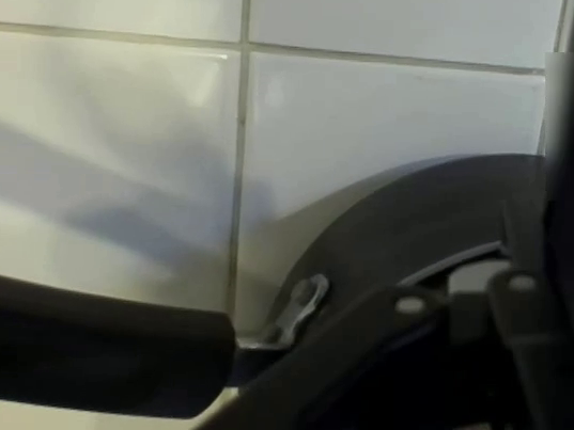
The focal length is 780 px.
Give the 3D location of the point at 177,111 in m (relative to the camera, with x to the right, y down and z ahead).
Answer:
(-0.036, -0.036, 0.279)

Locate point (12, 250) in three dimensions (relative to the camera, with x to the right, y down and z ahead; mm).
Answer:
(-92, 11, 299)

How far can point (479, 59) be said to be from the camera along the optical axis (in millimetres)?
273

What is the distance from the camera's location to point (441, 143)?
286 millimetres

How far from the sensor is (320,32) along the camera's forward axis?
0.881 feet

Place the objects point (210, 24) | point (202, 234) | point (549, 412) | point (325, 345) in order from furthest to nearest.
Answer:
1. point (202, 234)
2. point (210, 24)
3. point (325, 345)
4. point (549, 412)

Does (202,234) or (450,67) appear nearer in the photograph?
(450,67)

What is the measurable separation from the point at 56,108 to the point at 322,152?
0.09m

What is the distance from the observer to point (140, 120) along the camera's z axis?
280mm

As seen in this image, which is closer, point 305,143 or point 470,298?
point 470,298

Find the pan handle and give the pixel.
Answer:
(46, 336)

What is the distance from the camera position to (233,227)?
29.8cm

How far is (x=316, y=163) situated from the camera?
11.34 inches

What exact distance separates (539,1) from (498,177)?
2.57 inches

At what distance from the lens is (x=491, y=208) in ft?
0.83

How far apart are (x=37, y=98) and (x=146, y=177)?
0.04 metres

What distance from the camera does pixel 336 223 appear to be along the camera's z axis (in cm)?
29.0

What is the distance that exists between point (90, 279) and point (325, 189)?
8.9cm
